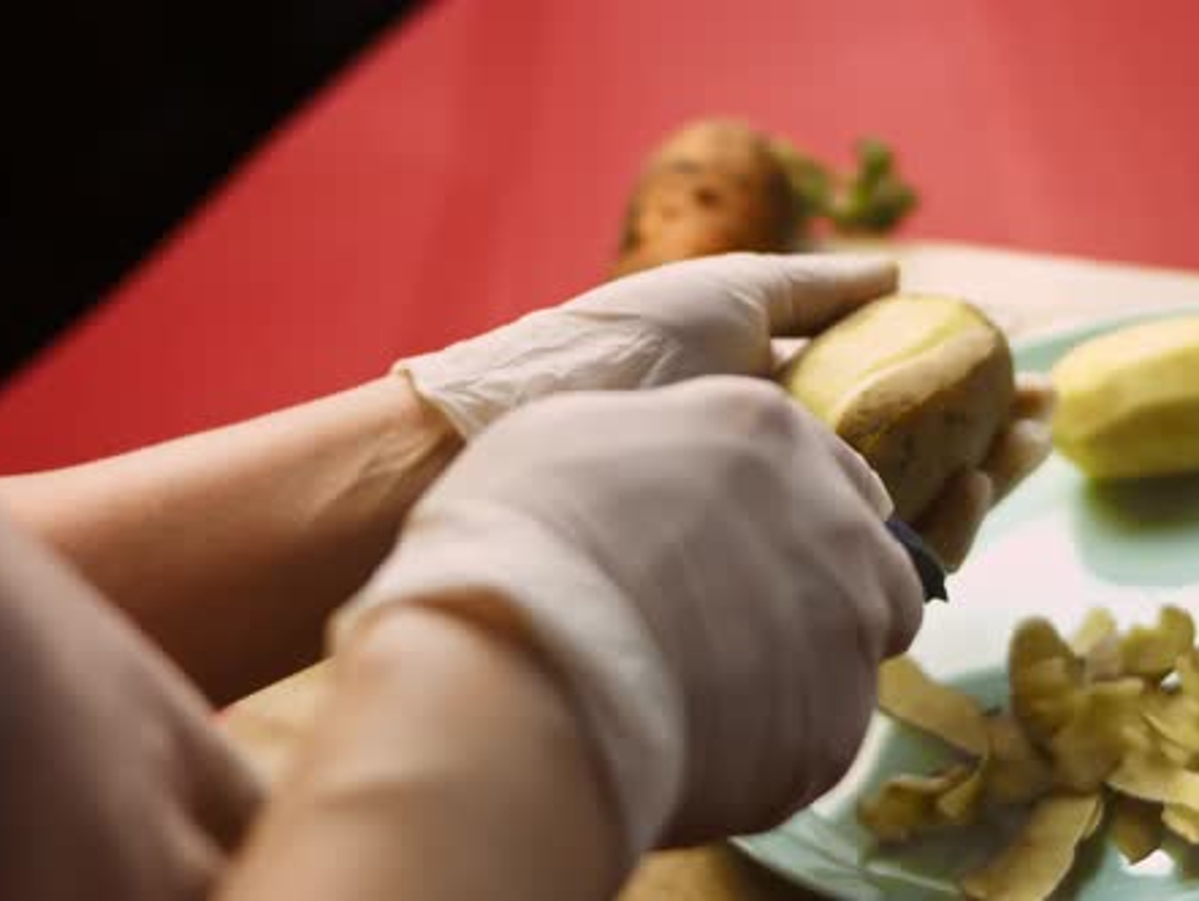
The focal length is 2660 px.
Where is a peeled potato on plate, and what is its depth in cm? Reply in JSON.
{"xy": [1184, 394], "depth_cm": 82.1}
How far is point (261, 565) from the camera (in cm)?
72.7
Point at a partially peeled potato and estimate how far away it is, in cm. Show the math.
Location: (910, 389)
Opposite edges: (804, 348), (999, 427)
Size in pixels = sqrt((999 - 804)^2 + (427 - 348)^2) = 210 px
Actual size: about 5.8 cm
Distance = focal length * actual size / size in pixels = 2660 * 5.8 / 210 = 73.5 cm
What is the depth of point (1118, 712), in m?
0.718
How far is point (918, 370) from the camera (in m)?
0.724
